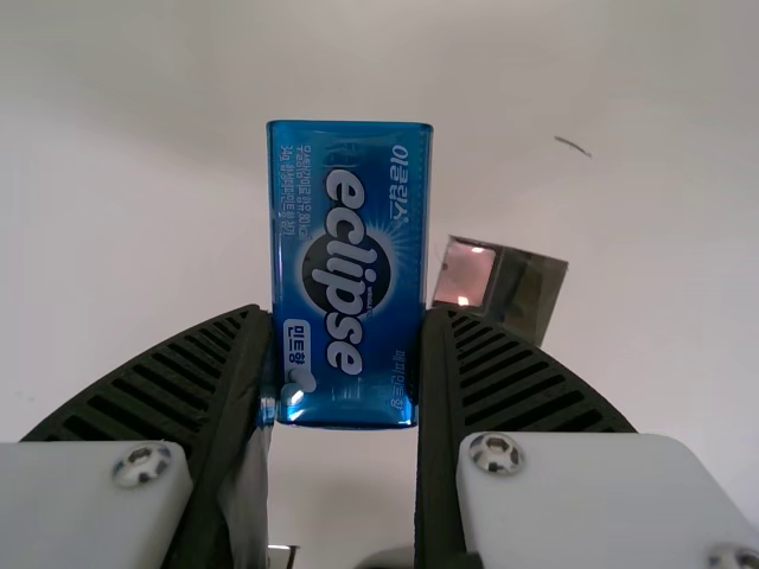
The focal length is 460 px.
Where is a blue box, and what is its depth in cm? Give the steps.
Location: (349, 183)
Edge pixels: (343, 427), (349, 122)
Span in pixels = √((349 − 343)² + (427 − 122)²) = 305 px
True span ≈ 7.4 cm
Distance = focal length × true span / span in pixels = 460 × 7.4 / 305 = 11.2 cm
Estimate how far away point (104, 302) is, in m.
0.194
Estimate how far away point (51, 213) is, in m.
0.180
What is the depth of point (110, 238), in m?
0.187
